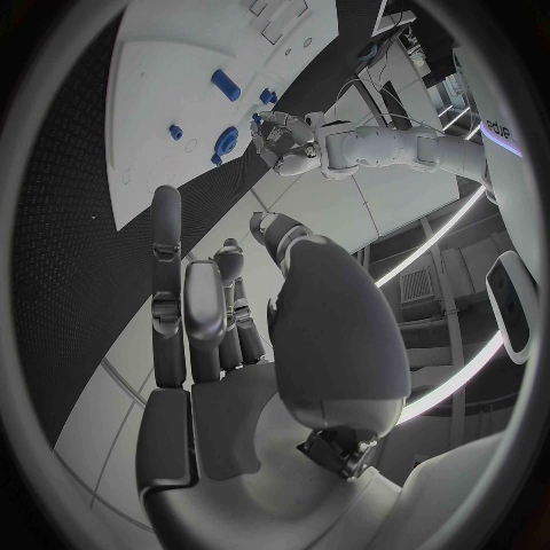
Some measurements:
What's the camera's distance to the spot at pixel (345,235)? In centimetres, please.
About 144.7 centimetres
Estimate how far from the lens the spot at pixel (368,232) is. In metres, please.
About 1.461 metres
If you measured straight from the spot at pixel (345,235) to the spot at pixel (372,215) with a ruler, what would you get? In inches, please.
About 15.0 inches
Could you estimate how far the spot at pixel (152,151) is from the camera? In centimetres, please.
About 14.0 centimetres
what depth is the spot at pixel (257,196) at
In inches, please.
About 52.3 inches
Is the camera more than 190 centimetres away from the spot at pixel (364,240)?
Nope
